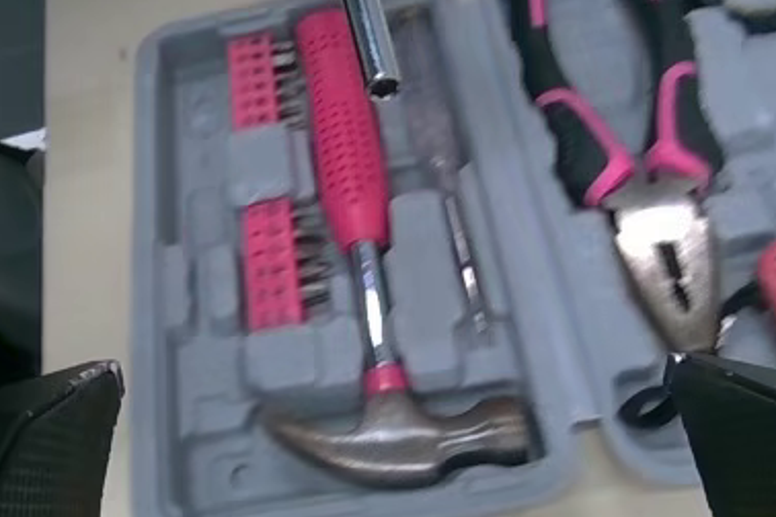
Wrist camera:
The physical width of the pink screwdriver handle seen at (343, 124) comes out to 22 millimeters.
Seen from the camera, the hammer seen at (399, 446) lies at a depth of 218 millimeters.
